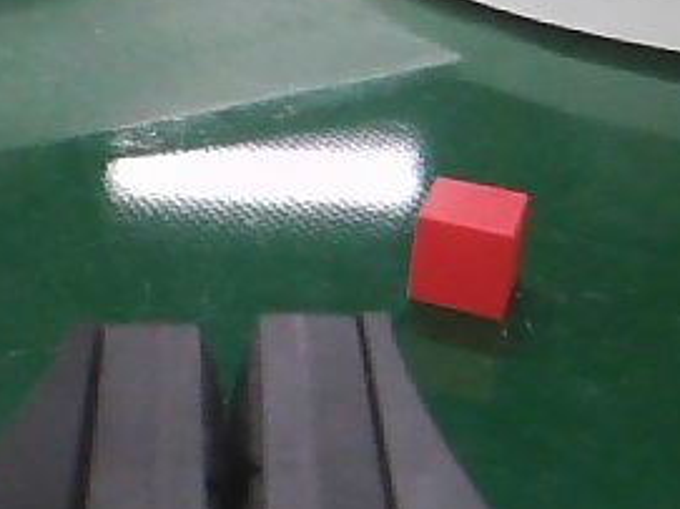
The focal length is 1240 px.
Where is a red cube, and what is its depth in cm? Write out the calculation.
Location: (470, 224)
Edges: (455, 306), (480, 183)
Size in the image = sqrt((480 - 455)**2 + (306 - 183)**2) = 126 px
True size ~ 4.6 cm
Depth = focal length * true size / size in the image = 1240 * 4.6 / 126 = 45.3 cm
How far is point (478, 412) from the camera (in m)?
0.39
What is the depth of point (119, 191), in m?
0.52
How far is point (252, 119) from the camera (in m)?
0.59
